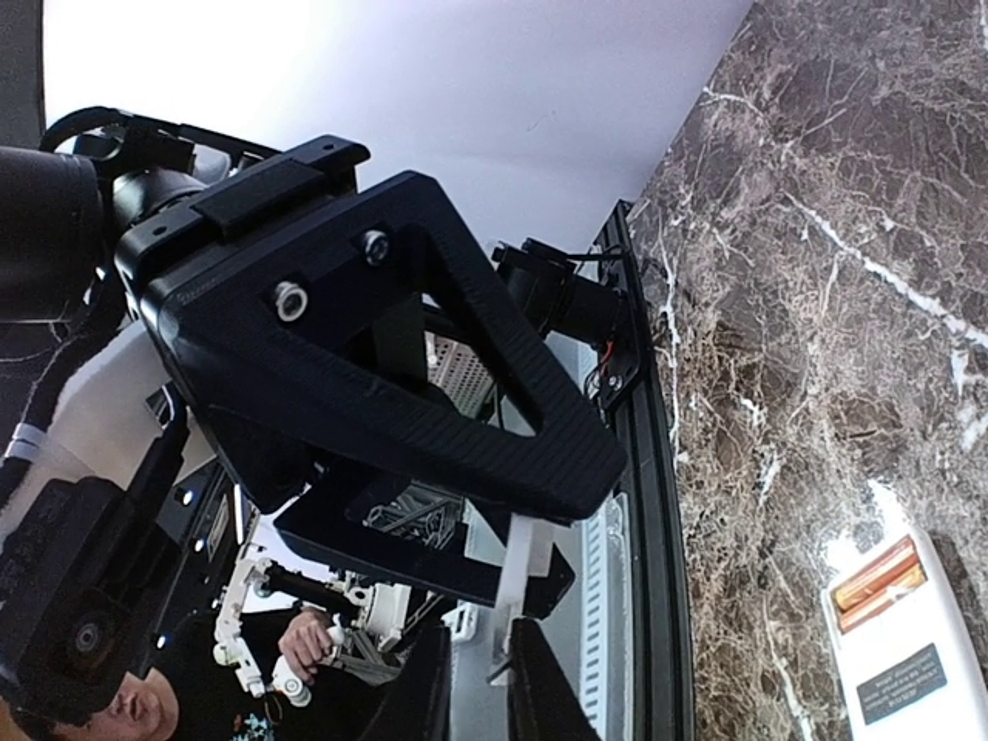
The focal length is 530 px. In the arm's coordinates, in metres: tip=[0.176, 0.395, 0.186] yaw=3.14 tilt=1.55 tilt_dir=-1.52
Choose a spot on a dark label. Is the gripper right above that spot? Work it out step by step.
Dark label: at (893, 680)
Where the gripper would land: (905, 672)
Gap right in the picture: about -0.006 m
Gap up in the picture: about 0.001 m
Picture right, in the arm's axes = (cos(yaw), sin(yaw)) = (cos(3.14), sin(3.14)) = (-1.000, 0.002)
Picture up, in the arm's axes = (-sin(yaw), cos(yaw)) = (-0.002, -1.000)
Move = gap right * picture right + gap up * picture up = -0.006 * (-1.000, 0.002) + 0.001 * (-0.002, -1.000) = (0.006, -0.001) m
Goal = tip + move = (0.176, 0.395) + (0.006, -0.001) = (0.182, 0.394) m
Distance to move = sqrt(0.006^2 + (-0.001)^2) = 0.006 m
Lined up (within 0.02 m)? 0.006 < 0.02, so yes
